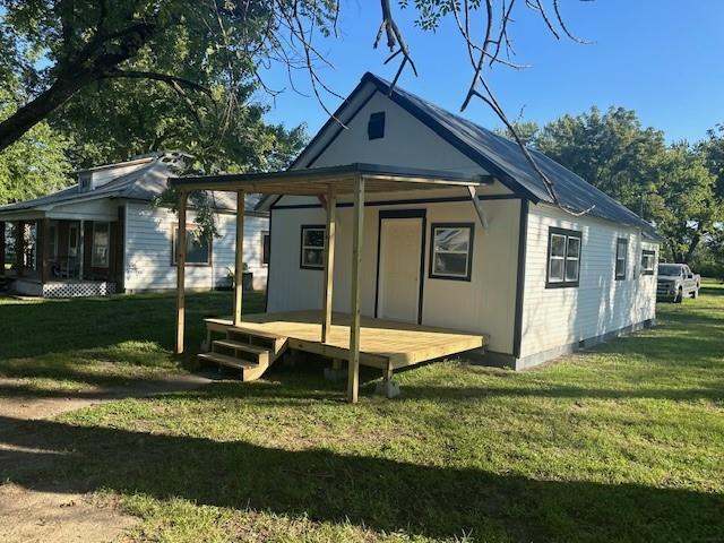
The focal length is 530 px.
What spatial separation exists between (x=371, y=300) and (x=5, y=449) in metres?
6.76

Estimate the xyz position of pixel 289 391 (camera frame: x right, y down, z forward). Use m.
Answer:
(-0.92, 1.53, 6.78)

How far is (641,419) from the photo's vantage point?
610 cm

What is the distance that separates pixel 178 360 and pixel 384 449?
4623mm

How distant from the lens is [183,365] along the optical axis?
802 cm

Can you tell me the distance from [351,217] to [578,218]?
442 cm

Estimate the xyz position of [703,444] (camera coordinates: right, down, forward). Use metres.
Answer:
(3.40, 1.72, 5.34)

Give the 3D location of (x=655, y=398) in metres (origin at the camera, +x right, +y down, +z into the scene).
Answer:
(3.86, 1.67, 7.03)

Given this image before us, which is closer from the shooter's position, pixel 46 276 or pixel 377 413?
pixel 377 413

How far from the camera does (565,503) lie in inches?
153

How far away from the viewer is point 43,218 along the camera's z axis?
16078 mm

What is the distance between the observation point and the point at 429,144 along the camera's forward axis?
9.81 meters

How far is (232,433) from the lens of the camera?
204 inches

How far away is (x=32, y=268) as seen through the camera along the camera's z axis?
69.6 ft

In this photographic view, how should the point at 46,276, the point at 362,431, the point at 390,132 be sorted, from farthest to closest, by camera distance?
the point at 46,276 > the point at 390,132 > the point at 362,431

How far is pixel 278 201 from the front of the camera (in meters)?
12.4

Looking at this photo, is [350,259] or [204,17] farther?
[350,259]

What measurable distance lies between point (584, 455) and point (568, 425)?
2.87 ft

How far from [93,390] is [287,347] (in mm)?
2589

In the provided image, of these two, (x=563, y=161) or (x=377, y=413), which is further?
(x=563, y=161)

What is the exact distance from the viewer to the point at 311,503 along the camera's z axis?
3816 millimetres

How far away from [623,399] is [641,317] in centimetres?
866

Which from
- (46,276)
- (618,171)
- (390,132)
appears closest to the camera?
(390,132)
